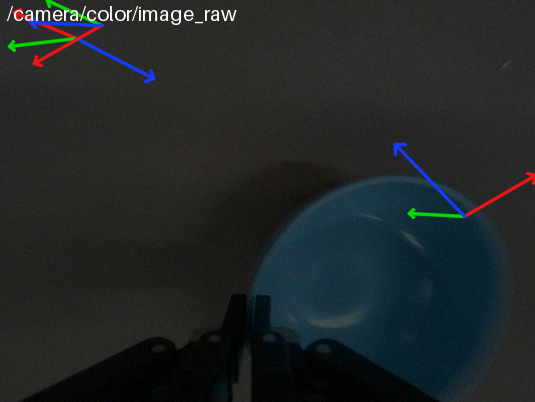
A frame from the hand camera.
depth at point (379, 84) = 7 inches
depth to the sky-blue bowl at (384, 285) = 8 inches
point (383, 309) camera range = 8 inches
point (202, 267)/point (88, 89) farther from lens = point (202, 267)
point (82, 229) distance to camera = 7 inches
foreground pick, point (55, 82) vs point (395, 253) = point (55, 82)
